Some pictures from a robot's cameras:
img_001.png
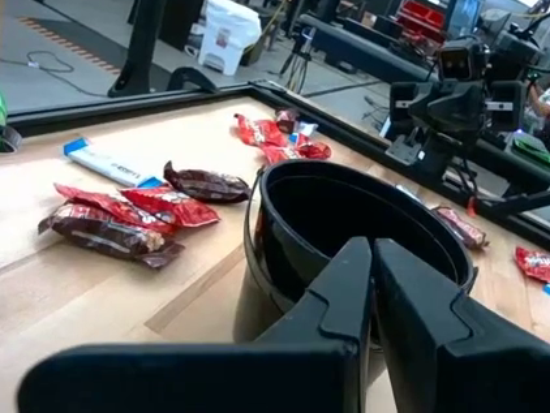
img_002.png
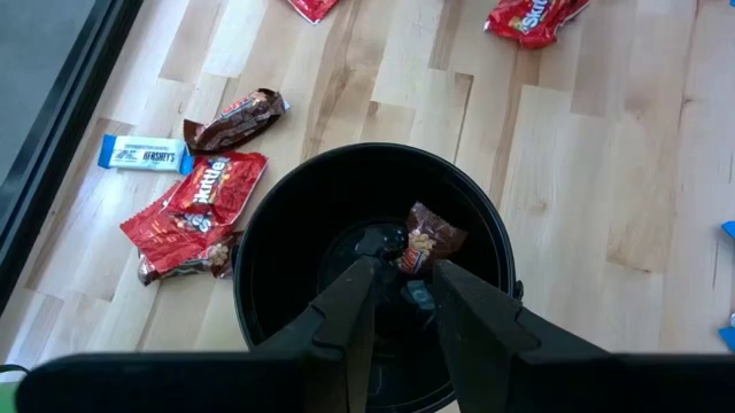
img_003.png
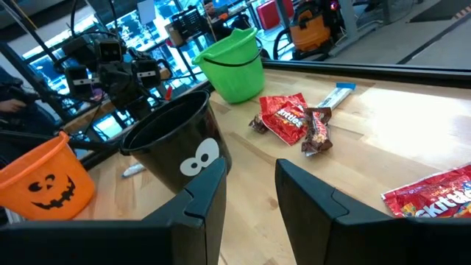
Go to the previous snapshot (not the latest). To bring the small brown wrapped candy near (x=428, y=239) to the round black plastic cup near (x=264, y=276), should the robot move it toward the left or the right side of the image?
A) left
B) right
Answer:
A) left
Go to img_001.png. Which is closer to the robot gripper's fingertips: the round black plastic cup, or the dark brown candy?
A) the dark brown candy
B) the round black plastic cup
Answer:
B) the round black plastic cup
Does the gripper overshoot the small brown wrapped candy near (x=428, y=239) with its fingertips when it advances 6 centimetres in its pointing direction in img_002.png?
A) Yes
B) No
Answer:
B) No
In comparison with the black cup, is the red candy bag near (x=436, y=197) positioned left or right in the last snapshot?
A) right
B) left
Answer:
A) right
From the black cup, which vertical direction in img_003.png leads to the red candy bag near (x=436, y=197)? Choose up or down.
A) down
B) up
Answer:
A) down
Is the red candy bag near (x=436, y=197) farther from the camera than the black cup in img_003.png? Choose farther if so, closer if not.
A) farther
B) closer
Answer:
B) closer
